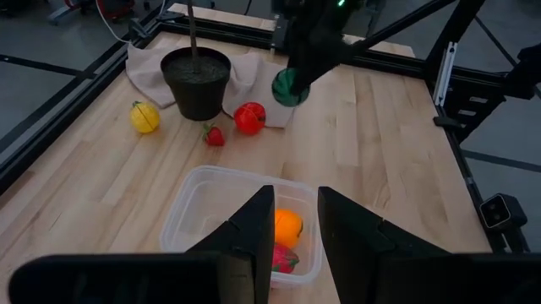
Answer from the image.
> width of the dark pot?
roughly 4.2 inches
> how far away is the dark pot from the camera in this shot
roughly 18.4 inches
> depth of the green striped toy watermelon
roughly 16.6 inches
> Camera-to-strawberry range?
roughly 18.8 inches
